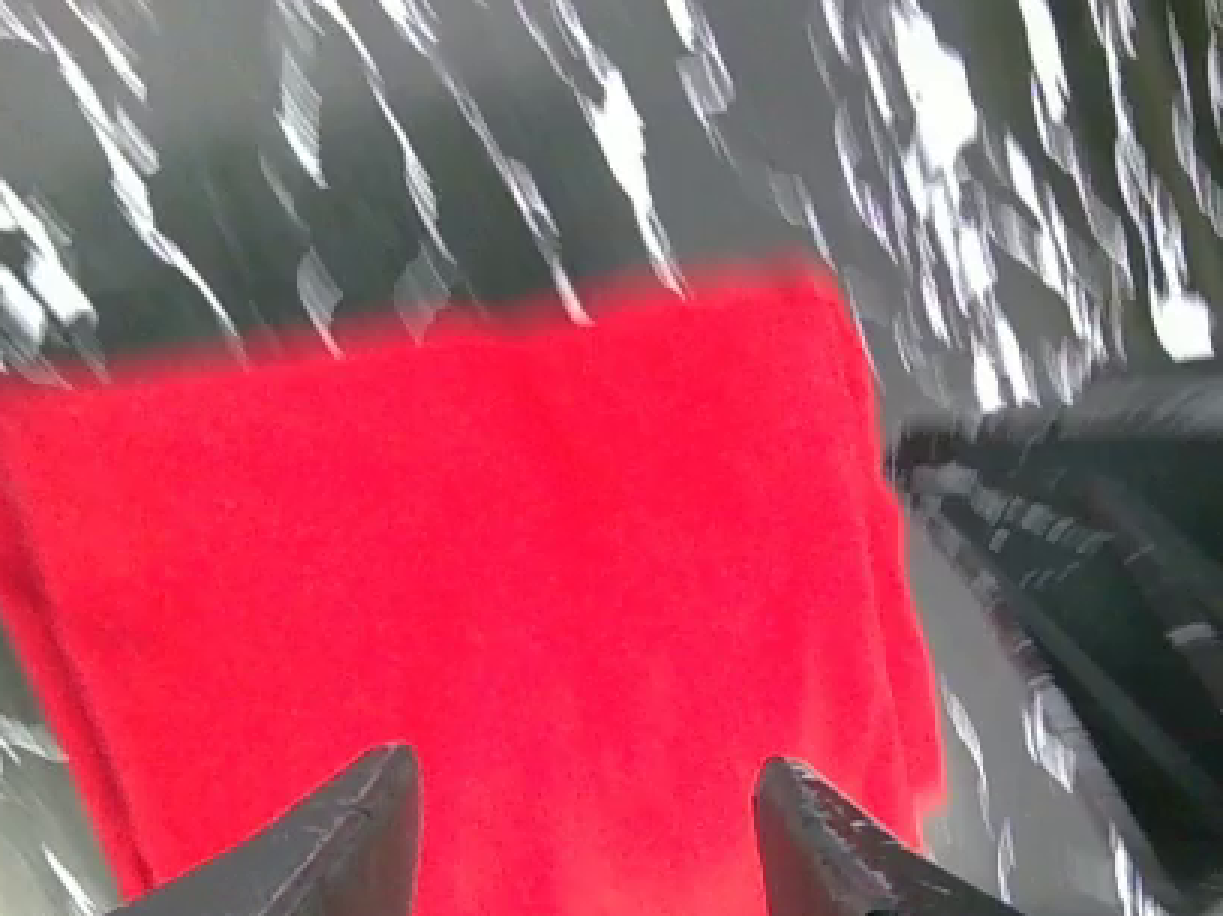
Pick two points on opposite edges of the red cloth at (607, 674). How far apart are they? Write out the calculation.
Real size ≈ 26.4 cm
Edges: (74, 770), (914, 619)
Size in the image = √((914 − 74)² + (770 − 619)²) = 853 px
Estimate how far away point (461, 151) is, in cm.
35.3
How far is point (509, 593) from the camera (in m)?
0.32
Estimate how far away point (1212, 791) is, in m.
0.14
